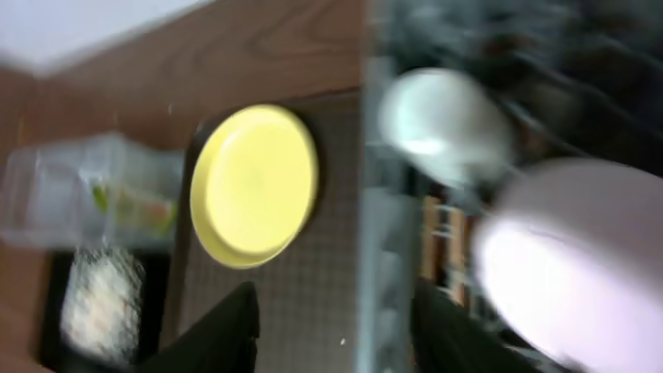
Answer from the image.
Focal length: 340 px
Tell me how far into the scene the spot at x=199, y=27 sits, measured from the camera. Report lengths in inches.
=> approx. 20.6 in
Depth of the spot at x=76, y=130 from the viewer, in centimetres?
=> approx. 68.7 cm
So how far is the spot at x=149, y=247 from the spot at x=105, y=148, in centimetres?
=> approx. 13.8 cm
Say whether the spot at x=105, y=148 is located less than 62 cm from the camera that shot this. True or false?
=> true
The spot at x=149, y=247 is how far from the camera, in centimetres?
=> approx. 44.9 cm
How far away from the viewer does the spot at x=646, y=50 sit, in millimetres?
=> approx. 227 mm
